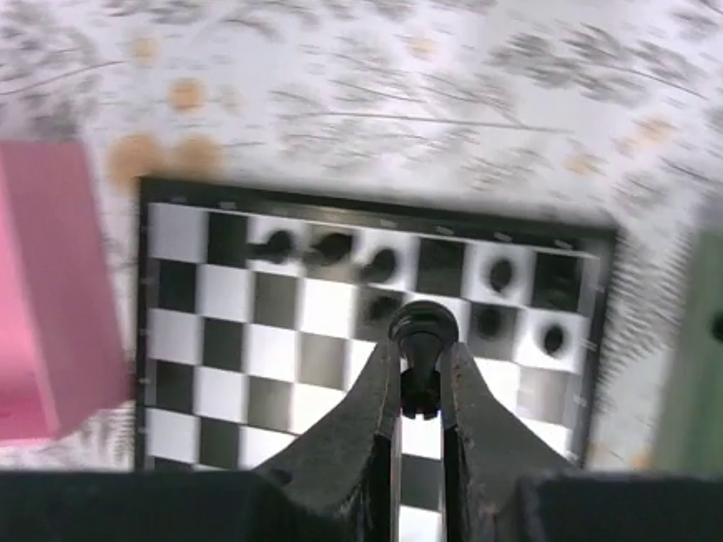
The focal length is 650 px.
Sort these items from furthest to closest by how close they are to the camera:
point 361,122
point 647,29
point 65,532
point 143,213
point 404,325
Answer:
point 143,213 → point 361,122 → point 647,29 → point 404,325 → point 65,532

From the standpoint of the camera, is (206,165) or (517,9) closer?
(517,9)

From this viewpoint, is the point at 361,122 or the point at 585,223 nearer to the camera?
the point at 585,223

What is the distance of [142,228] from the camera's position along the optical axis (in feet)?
1.319

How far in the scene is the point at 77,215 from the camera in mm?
410

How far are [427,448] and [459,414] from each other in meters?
0.282

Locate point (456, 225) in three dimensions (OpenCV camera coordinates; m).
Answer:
(0.051, -0.024, 0.346)

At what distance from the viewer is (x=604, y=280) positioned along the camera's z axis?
32.8 centimetres

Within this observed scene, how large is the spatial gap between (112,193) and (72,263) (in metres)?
0.051

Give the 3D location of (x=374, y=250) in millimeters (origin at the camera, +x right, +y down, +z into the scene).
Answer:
(8, -11, 360)

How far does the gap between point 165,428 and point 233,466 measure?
50mm

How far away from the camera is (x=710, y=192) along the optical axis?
0.321 meters

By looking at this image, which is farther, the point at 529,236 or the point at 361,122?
the point at 361,122

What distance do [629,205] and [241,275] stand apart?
221 mm

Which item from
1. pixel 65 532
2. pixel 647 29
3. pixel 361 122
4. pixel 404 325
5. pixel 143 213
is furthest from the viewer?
pixel 143 213

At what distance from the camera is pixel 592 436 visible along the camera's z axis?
0.349 m

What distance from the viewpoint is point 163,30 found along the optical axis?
397 millimetres

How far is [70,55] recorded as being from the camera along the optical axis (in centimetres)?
41.8

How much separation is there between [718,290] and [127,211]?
0.351 meters

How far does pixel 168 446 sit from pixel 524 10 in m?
0.333

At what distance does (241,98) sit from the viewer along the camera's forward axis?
0.389 meters

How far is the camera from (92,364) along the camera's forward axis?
0.407m

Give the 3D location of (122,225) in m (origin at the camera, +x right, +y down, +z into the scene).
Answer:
(-0.149, -0.029, 0.425)
